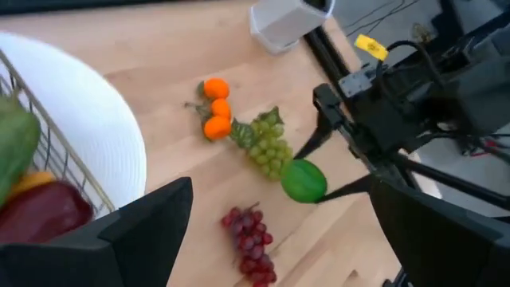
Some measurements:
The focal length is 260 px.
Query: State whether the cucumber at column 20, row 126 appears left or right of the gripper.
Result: Left
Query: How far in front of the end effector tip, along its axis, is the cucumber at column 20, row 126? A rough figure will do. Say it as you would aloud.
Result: Twelve centimetres
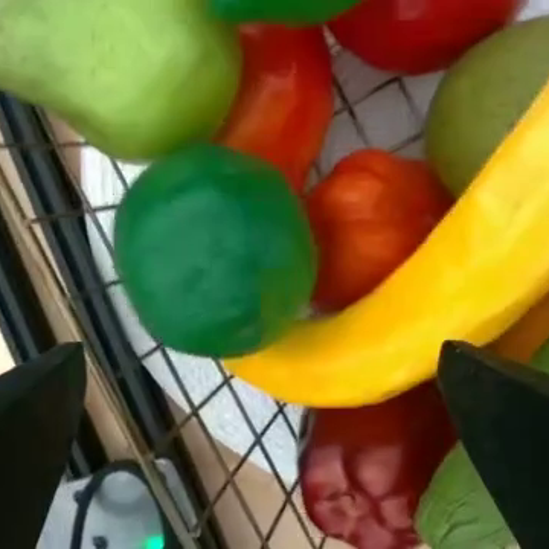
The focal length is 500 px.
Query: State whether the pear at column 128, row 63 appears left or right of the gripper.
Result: Left
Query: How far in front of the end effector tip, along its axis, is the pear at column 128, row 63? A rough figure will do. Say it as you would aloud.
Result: Six centimetres
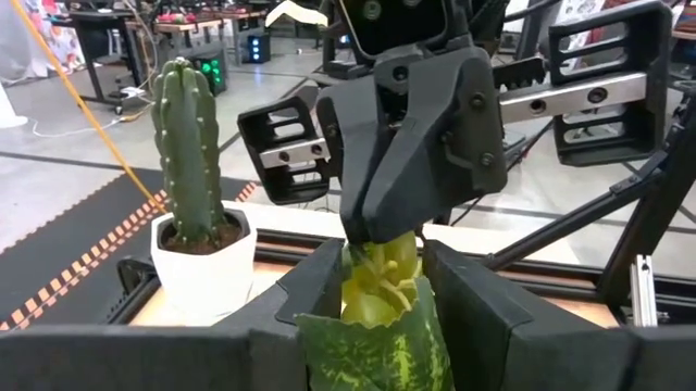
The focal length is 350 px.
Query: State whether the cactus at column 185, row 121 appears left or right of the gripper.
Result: Left
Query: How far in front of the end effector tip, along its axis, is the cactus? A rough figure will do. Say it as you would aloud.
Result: Twenty-seven centimetres
